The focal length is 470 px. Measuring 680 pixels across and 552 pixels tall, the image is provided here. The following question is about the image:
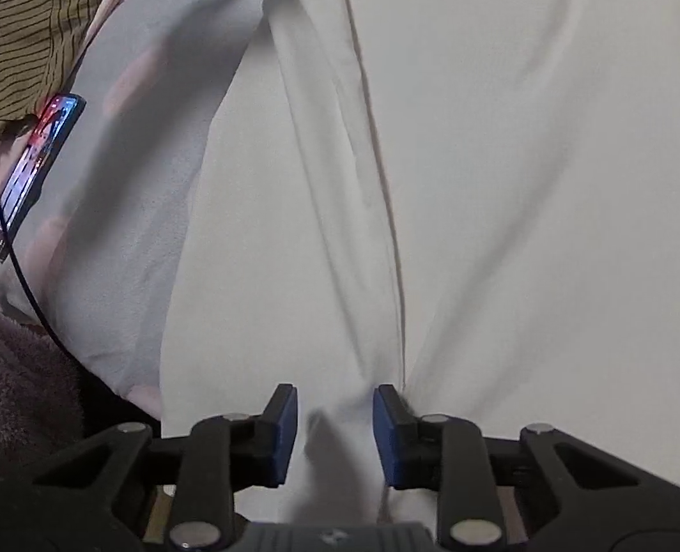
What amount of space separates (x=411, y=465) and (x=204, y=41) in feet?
1.018

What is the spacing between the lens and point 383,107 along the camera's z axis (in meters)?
0.208

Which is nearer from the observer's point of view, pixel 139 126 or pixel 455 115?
pixel 455 115

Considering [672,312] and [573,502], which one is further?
[672,312]

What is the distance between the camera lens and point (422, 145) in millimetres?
192

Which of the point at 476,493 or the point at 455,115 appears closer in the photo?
the point at 476,493

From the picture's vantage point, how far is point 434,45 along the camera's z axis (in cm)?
20.7

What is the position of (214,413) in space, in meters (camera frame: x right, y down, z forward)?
(-0.055, 0.059, 0.198)

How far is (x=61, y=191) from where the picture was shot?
12.84 inches

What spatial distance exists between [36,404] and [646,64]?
39.0cm

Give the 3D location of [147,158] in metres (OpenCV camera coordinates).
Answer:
(-0.122, -0.074, 0.281)

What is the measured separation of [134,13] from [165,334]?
34.1 centimetres

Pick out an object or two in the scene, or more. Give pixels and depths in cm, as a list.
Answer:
- phone (36,172): 35.0 cm
- brown striped shirt (0,12): 37.8 cm

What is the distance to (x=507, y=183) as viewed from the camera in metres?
0.170

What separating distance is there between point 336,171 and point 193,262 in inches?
3.28

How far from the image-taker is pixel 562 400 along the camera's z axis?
14.0 cm

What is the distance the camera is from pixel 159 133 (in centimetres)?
28.4

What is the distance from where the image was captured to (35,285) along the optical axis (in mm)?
302
